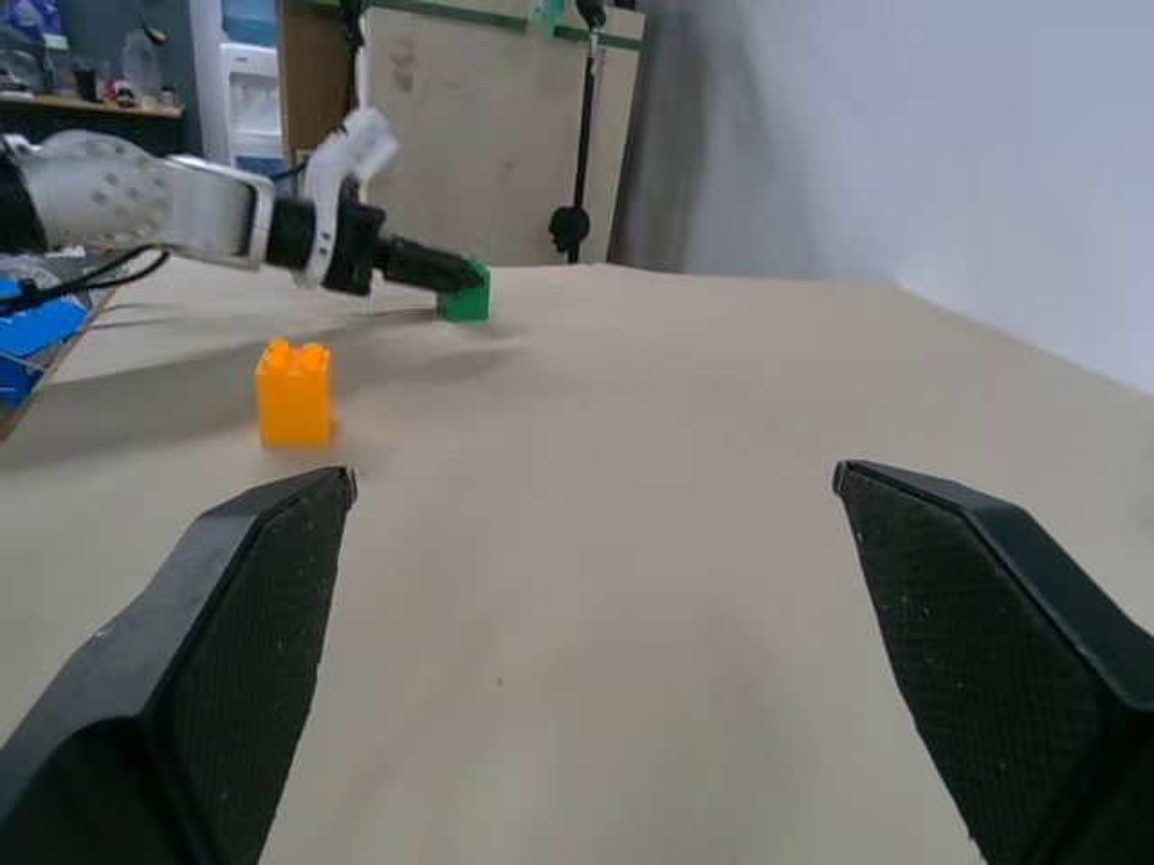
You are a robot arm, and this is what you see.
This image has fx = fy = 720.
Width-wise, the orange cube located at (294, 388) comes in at 3cm.
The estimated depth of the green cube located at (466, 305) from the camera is 53cm.
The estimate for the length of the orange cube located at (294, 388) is 5cm.
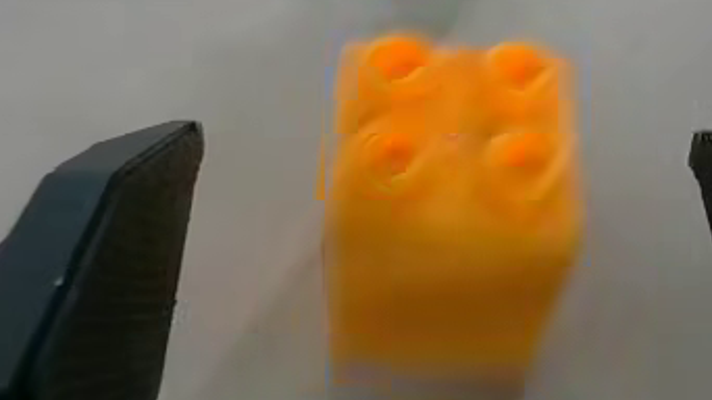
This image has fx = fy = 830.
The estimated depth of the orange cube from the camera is 10cm.
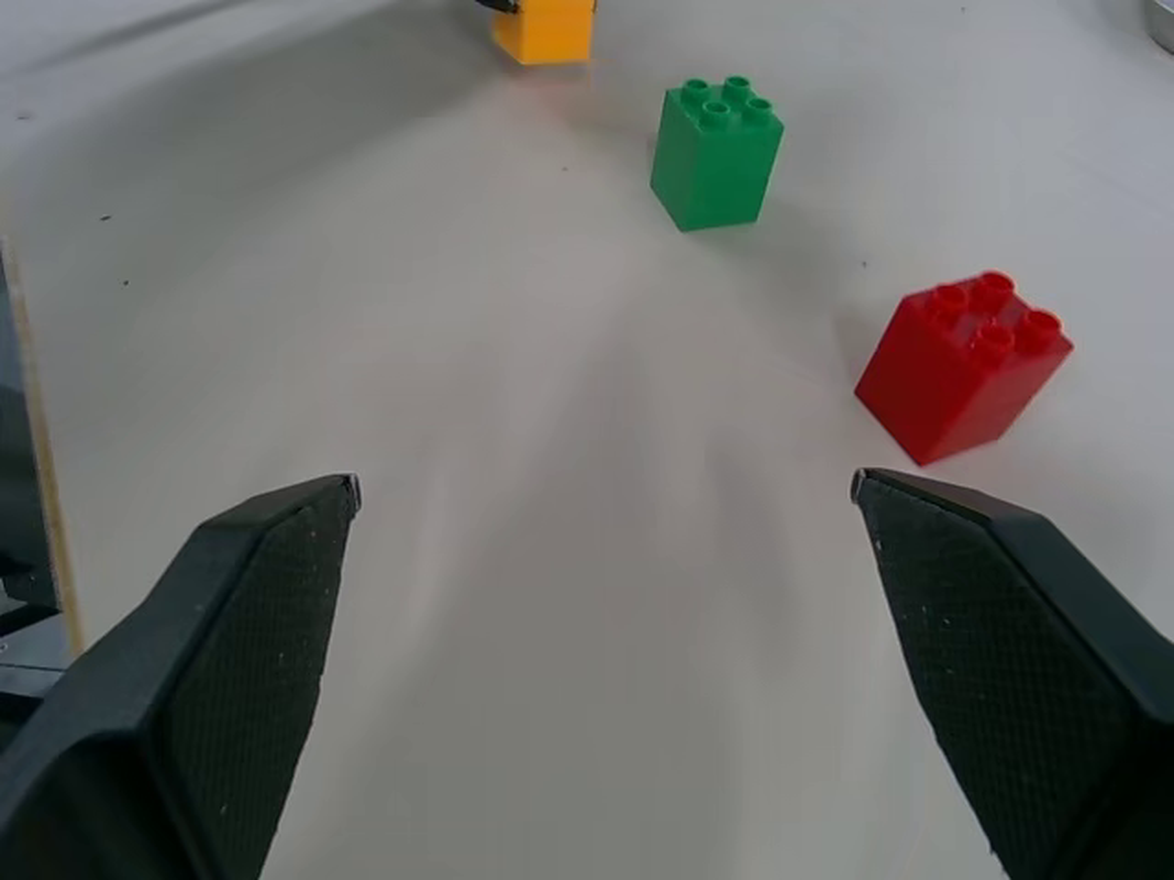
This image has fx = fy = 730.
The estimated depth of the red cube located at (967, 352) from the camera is 18cm.
